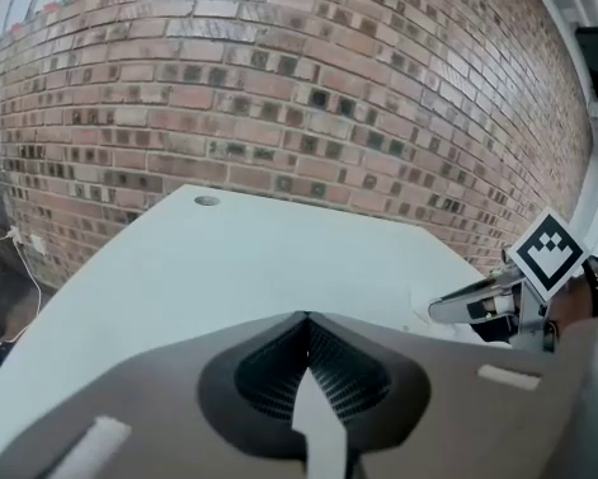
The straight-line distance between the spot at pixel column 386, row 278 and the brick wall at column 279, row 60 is 53.8 centimetres.
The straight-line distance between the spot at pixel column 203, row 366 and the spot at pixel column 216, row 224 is 31.3 centimetres.
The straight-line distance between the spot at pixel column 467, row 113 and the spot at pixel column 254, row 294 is 83.8 centimetres.
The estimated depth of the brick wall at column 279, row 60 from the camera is 34.4 centimetres.
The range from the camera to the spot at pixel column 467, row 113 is 44.4 centimetres.
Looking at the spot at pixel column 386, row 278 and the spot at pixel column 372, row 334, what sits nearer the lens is the spot at pixel column 372, row 334.
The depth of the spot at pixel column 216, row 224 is 33.4 centimetres.
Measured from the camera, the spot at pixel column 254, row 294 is 22.4 centimetres away.
